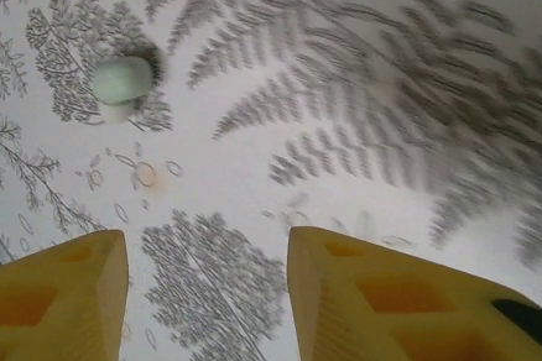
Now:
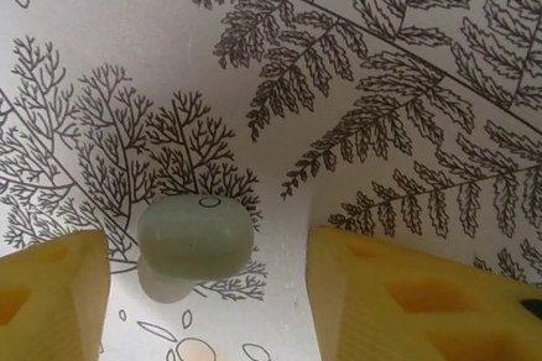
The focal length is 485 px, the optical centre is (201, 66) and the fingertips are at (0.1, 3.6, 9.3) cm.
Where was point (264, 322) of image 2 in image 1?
[175, 145]
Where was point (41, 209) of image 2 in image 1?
[66, 87]
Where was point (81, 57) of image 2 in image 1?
out of view
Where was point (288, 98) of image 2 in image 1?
out of view
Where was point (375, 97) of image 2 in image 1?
out of view
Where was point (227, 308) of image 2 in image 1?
[154, 137]
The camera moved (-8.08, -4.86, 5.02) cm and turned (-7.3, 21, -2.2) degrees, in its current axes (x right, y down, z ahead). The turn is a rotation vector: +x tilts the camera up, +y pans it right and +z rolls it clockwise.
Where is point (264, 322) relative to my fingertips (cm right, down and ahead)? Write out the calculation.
Match in image 1: (175, 145)
Lens distortion: small
Corrected for the turn = (175, 145) rotated by (7.3, -21, 2.2) degrees = (-16, 81)
Shift in x = -16 - 264 = -280 px
Pixels from centre = -16 - 201 = -217 px
Depth = (focal length * move right - pixels from centre * move ahead) / shift = (485 * (-8.08) - (-217) * 5.02) / (-280) = (-3918.8 - (-1089.34)) / (-280) = -2829.46 / (-280) = 10.1 cm
Right of the camera = (x - centre x) * depth / focal length = (264 - 201) * 10.1 / 485 = 1.3 cm
Down from the camera = (y - centre y) * depth / focal length = (322 - 66) * 10.1 / 485 = 5.3 cm
From the fingertips = (right, down, depth) - fingertips = (1.3, 5.3, 10.1) - (0.1, 3.6, 9.3) = (1.2, 1.7, 0.8) cm
Between the fingers? no
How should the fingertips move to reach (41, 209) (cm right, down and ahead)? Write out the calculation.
Match in image 1: (66, 87)
Lens distortion: small
Corrected for the turn = (66, 87) rotated by (7.3, -21, 2.2) degrees = (-159, 12)
Shift in x = -159 - 41 = -200 px
Pixels from centre = -159 - 201 = -360 px
Depth = (focal length * move right - pixels from centre * move ahead) / shift = (485 * (-8.08) - (-360) * 5.02) / (-200) = (-3918.8 - (-1807.2)) / (-200) = -2111.6 / (-200) = 10.6 cm
Right of the camera = (x - centre x) * depth / focal length = (41 - 201) * 10.6 / 485 = -3.5 cm
Down from the camera = (y - centre y) * depth / focal length = (209 - 66) * 10.6 / 485 = 3.1 cm
From the fingertips = (right, down, depth) - fingertips = (-3.5, 3.1, 10.6) - (0.1, 3.6, 9.3) = (-3.6, -0.5, 1.3) cm
Between the fingers? maybe
